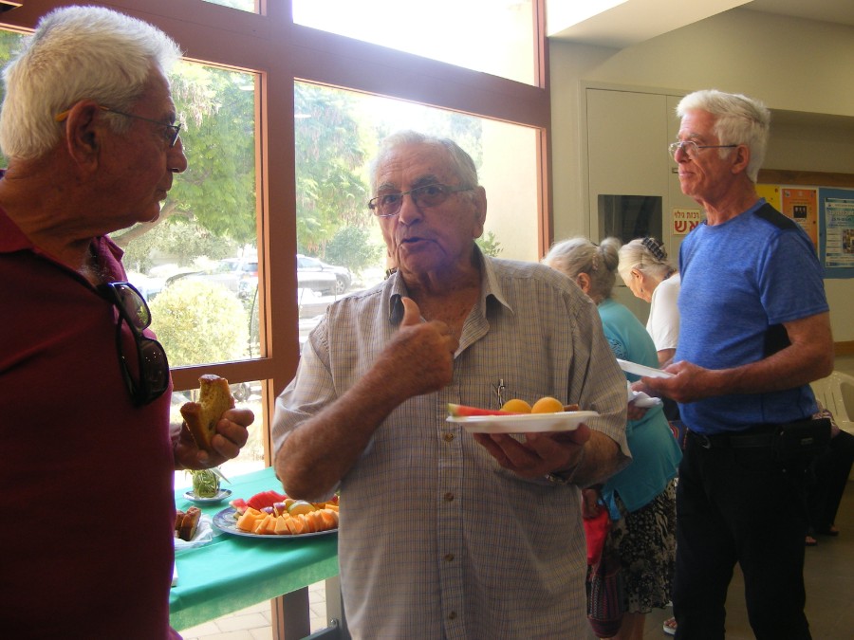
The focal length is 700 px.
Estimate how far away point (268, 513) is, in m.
2.021
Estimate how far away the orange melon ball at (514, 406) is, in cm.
119.5
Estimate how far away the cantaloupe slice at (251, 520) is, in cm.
199.5
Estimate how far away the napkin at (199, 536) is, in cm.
195.9
